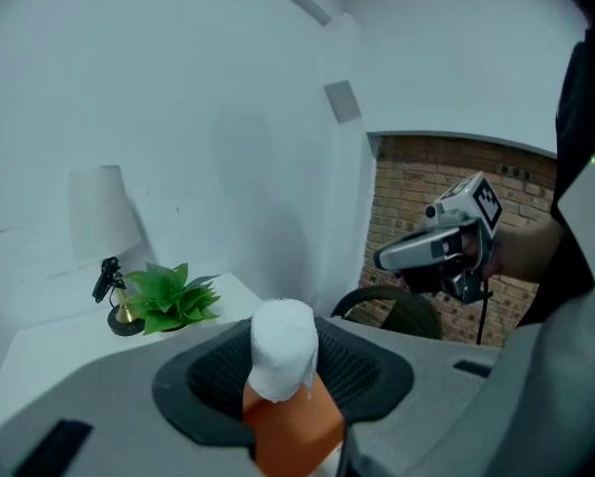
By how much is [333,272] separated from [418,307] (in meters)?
0.547

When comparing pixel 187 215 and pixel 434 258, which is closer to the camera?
pixel 434 258

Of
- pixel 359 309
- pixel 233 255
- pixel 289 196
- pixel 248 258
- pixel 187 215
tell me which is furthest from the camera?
pixel 359 309

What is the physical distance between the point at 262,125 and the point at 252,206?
312mm

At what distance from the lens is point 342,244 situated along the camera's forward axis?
1036mm

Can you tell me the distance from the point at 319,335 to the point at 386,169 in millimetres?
1135

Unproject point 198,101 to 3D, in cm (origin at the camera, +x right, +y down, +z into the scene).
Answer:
(-28.6, -41.5, 37.1)

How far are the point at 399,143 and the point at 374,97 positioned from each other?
0.308m

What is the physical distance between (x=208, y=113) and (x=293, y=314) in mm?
594

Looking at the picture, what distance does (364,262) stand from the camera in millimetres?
1182

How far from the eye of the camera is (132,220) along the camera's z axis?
27.1 cm

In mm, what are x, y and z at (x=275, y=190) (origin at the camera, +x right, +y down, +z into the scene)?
(-89, -198, 682)

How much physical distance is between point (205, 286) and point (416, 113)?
43.62 inches

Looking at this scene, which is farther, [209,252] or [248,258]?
[248,258]

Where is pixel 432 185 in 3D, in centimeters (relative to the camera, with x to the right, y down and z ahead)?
(76.3, -29.4, 80.7)

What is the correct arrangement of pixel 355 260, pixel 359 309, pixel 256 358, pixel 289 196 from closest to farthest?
pixel 256 358
pixel 289 196
pixel 355 260
pixel 359 309

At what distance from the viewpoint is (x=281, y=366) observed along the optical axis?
0.073 m

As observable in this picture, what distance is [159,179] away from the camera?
36.4 cm

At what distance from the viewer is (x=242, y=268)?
65.1 centimetres

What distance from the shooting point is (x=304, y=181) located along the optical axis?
0.799 metres

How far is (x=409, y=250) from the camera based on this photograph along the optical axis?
0.570 feet

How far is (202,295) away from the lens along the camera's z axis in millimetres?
273
